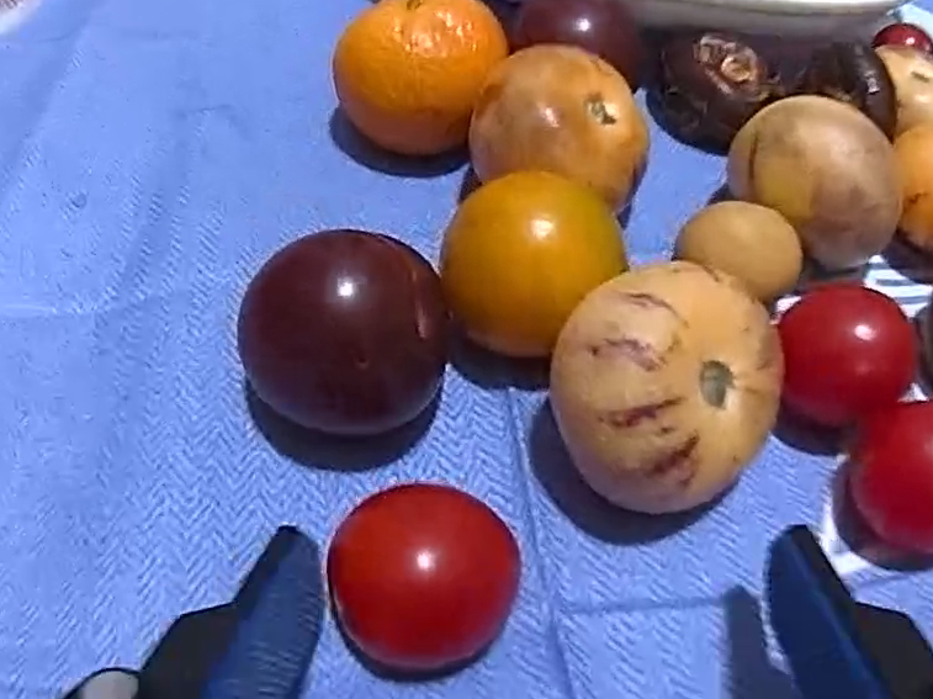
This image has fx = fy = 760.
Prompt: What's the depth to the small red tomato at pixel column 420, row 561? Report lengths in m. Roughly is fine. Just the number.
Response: 0.11

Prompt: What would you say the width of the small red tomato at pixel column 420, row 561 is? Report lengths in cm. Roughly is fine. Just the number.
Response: 3

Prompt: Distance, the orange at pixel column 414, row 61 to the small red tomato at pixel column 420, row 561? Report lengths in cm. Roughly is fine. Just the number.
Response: 12

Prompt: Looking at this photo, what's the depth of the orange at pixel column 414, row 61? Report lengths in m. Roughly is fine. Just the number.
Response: 0.17

